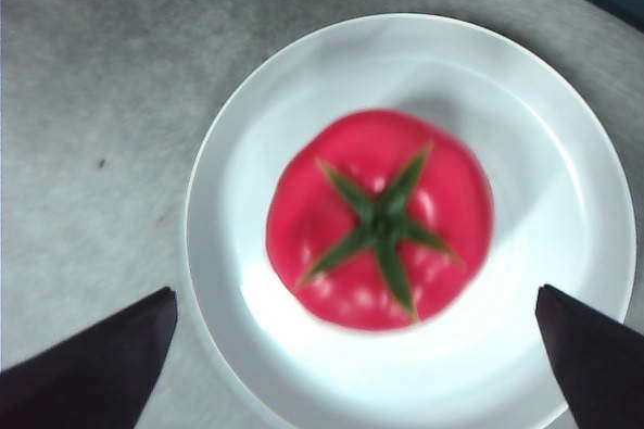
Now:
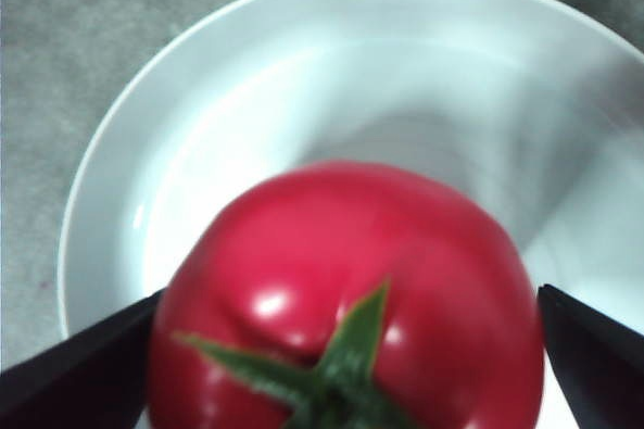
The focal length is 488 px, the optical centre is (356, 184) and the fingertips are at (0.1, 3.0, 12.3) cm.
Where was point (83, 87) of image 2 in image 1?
[206, 86]
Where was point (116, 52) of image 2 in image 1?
[231, 64]
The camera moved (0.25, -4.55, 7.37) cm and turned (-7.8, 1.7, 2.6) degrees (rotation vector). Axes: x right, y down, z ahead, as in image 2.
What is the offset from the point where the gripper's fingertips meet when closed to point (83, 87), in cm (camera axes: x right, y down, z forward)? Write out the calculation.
Same point in image 1: (206, 86)
Lens distortion: small
Without the rotation = (206, 86) rotated by (7.8, -1.7, -2.6) degrees = (178, 21)
Disparity in x = 178 - 83 = 95 px
Pixels from centre = 178 - 356 = -178 px
Depth = (focal length · move right - pixels from centre · move ahead) / disparity = (488 · 0.25 - (-178) · 7.37) / 95 = (122 - (-1311.86)) / 95 = 1433.86 / 95 = 15.1 cm
Right of the camera = (x - centre x) · depth / focal length = (83 - 356) · 15.1 / 488 = -8.4 cm
Down from the camera = (y - centre y) · depth / focal length = (87 - 184) · 15.1 / 488 = -3.0 cm
From the fingertips = (right, down, depth) - fingertips = (-8.4, -3.0, 15.1) - (0.1, 3.0, 12.3) = (-8.5, -6.0, 2.8) cm
Would closing now pinch that exact spot? no
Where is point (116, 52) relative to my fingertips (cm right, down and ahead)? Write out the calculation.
Same point in image 1: (231, 64)
Lens distortion: small
Without the rotation = (231, 64) rotated by (7.8, -1.7, -2.6) degrees = (202, -4)
Disparity in x = 202 - 116 = 86 px
Pixels from centre = 202 - 356 = -154 px
Depth = (focal length · move right - pixels from centre · move ahead) / disparity = (488 · 0.25 - (-154) · 7.37) / 86 = (122 - (-1134.98)) / 86 = 1256.98 / 86 = 14.6 cm
Right of the camera = (x - centre x) · depth / focal length = (116 - 356) · 14.6 / 488 = -7.2 cm
Down from the camera = (y - centre y) · depth / focal length = (52 - 184) · 14.6 / 488 = -3.9 cm
From the fingertips = (right, down, depth) - fingertips = (-7.2, -3.9, 14.6) - (0.1, 3.0, 12.3) = (-7.3, -6.9, 2.3) cm
Would closing now pinch that exact spot? no
